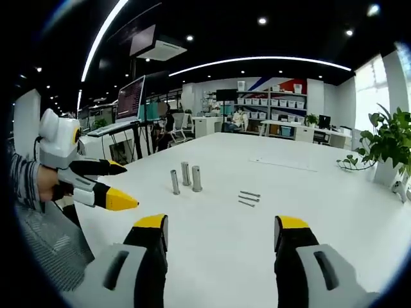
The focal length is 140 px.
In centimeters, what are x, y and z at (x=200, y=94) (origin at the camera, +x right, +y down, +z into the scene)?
(-65.6, -296.6, 598.5)

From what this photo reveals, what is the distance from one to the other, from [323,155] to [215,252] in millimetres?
790

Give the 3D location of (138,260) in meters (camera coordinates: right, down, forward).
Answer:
(-0.053, 0.073, 0.063)

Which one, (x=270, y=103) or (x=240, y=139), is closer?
(x=240, y=139)

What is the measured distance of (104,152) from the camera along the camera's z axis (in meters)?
1.372

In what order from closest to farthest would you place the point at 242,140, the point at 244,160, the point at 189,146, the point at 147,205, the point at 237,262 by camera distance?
the point at 237,262, the point at 147,205, the point at 244,160, the point at 189,146, the point at 242,140

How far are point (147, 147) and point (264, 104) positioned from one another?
456.6 centimetres

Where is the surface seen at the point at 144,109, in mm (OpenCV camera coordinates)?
(-957, -660, 1634)

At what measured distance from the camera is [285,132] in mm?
4241

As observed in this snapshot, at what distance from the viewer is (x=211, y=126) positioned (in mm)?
3879

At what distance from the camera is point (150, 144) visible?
2.137 metres

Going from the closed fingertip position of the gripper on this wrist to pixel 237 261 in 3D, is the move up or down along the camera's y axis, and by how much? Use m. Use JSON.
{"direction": "down", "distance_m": 0.090}

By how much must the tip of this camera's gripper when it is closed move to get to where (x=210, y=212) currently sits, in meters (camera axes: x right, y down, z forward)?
(-0.011, 0.052, 0.137)

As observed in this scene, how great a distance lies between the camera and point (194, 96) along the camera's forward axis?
19.122 feet

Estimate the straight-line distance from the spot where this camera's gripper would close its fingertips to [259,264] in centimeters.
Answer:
11.4

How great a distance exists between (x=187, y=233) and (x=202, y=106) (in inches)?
246.84

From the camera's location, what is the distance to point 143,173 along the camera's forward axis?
0.432m

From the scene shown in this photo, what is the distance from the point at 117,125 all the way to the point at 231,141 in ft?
2.220

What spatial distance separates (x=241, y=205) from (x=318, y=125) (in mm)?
3615

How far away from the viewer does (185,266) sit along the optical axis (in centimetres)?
14.5

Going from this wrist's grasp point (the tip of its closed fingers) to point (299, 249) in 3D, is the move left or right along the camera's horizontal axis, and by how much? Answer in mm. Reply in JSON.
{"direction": "right", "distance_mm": 61}

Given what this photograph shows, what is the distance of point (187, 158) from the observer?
57.1 centimetres

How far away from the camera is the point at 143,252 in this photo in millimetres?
73

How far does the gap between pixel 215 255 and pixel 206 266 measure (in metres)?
0.023

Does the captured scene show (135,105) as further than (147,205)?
Yes

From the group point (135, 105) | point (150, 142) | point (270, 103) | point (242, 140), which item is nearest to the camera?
point (135, 105)

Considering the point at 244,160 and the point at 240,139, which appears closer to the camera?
the point at 244,160
